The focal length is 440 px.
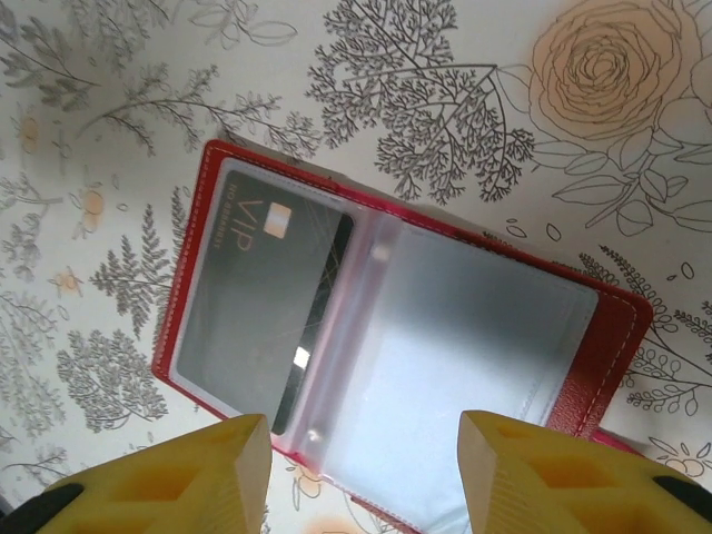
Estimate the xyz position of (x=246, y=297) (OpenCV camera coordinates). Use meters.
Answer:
(-0.042, 0.011, 0.160)

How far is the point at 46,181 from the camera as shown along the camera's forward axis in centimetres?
21.5

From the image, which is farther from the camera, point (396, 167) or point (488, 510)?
point (396, 167)

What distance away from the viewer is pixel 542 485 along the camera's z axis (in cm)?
6.2

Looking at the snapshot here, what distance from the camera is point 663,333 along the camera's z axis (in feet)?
0.386

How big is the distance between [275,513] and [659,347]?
0.499ft

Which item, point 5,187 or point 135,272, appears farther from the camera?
point 5,187

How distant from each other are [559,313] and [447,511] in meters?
0.077

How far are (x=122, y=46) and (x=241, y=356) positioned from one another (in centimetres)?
14.4

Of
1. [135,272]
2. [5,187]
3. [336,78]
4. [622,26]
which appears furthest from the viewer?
[5,187]

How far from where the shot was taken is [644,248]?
4.63 inches

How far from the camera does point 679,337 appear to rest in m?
0.116

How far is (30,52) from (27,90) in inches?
0.71

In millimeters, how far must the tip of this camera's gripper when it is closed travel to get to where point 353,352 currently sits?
56

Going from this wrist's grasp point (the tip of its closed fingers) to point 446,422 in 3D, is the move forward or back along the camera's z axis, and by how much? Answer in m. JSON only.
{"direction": "forward", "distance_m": 0.045}

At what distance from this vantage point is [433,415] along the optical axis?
5.51 inches

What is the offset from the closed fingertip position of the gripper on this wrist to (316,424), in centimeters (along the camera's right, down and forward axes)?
(-1.7, 2.4, 7.0)

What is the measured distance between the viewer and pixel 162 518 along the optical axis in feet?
0.186

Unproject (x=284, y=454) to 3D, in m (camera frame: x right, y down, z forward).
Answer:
(-0.029, 0.072, 0.167)

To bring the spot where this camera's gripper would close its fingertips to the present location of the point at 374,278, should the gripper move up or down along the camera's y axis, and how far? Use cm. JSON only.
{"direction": "up", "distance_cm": 3.2}

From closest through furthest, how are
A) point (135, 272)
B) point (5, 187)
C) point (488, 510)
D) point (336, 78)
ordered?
1. point (488, 510)
2. point (336, 78)
3. point (135, 272)
4. point (5, 187)

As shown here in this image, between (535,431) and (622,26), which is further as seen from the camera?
(622,26)

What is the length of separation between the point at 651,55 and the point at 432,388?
0.367 ft

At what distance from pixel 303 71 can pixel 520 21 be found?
0.238 feet

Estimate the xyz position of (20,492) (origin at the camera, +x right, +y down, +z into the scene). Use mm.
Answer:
(-195, 130, 248)

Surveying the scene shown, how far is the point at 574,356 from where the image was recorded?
121 millimetres

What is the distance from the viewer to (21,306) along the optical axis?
232mm
